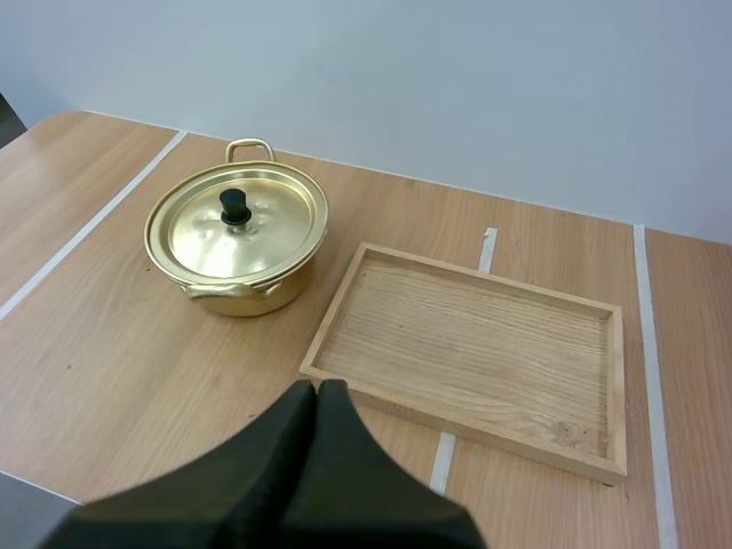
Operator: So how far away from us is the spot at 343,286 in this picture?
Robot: 17 in
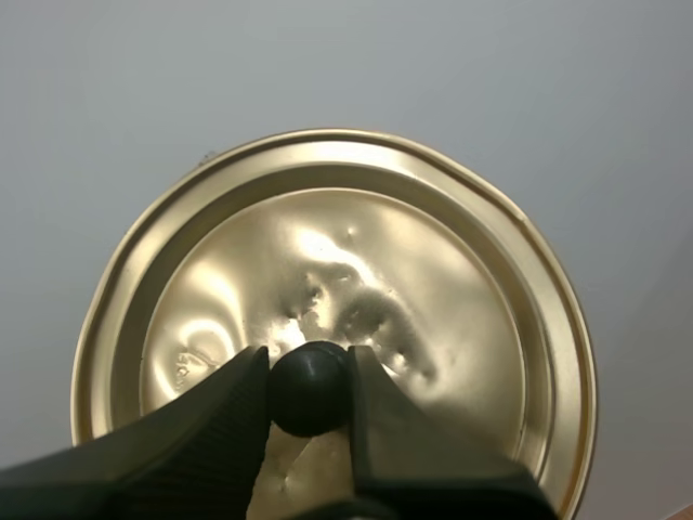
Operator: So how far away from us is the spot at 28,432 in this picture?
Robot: 16 in
